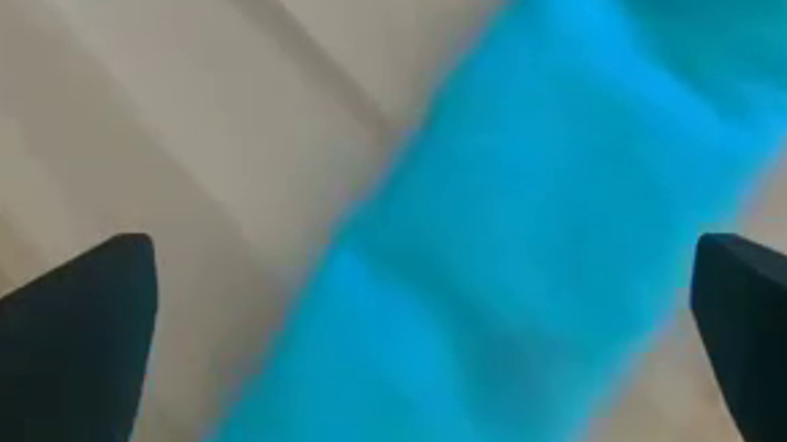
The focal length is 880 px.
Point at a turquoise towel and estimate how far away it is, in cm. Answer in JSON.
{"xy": [549, 204], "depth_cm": 20.0}
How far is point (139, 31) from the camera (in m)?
0.251
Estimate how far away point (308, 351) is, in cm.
20.6
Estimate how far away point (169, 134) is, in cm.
24.4
